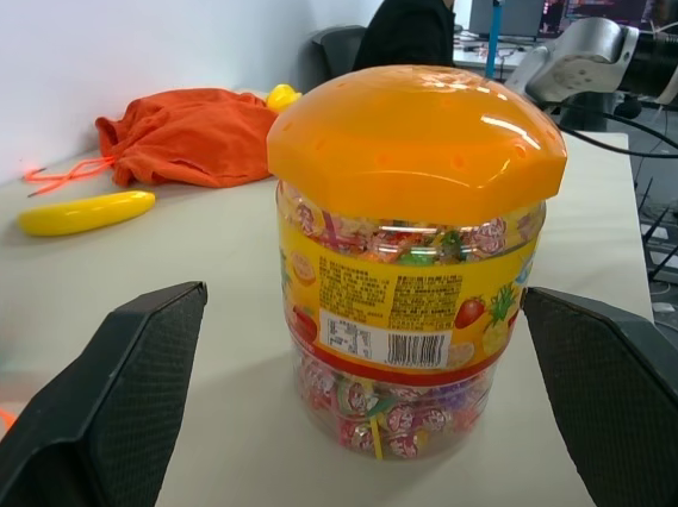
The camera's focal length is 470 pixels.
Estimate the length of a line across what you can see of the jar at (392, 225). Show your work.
Real size ≈ 19.3 cm
Edge pixels: (327, 430), (443, 68)
Size in the image = sqrt((443 - 327)^2 + (430 - 68)^2) = 380 px
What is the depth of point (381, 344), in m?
0.20
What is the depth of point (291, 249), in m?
0.21
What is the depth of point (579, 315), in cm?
8.1
